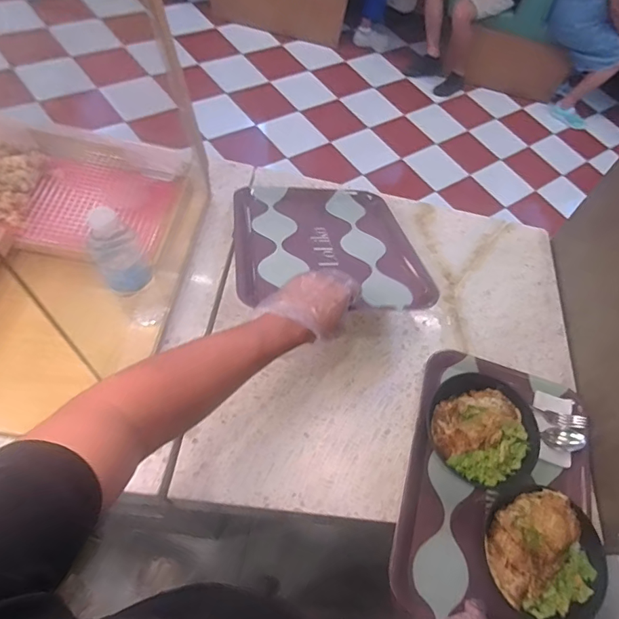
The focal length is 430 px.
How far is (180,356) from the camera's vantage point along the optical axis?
44.3 centimetres

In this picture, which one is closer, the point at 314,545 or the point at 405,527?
the point at 405,527

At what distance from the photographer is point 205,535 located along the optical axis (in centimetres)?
136.9

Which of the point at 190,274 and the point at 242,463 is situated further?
the point at 190,274

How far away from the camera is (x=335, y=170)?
8.449 ft

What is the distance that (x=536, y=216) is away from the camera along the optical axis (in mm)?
2425

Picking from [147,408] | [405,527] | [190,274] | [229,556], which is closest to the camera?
[147,408]

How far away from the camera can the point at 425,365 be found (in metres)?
0.754

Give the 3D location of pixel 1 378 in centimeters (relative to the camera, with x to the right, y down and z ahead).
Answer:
(-44.6, 10.6, 66.3)

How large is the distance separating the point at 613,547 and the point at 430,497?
0.299 meters

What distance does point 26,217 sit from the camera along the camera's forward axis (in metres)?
0.751

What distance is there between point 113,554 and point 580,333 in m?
1.407

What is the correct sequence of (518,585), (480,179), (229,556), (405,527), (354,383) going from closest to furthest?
(518,585) → (405,527) → (354,383) → (229,556) → (480,179)

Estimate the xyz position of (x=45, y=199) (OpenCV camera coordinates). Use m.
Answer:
(-0.423, -0.170, 0.768)

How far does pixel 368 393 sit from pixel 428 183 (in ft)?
7.156

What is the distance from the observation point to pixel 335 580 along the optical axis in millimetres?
1299

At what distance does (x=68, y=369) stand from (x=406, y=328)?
0.573m

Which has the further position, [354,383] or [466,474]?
[354,383]

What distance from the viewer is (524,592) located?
50.1 cm

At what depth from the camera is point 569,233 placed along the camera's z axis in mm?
918

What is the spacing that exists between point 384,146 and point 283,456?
2.497 m

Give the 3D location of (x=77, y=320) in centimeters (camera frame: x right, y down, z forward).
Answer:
(-36.2, 2.3, 71.9)

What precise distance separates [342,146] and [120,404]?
8.426ft
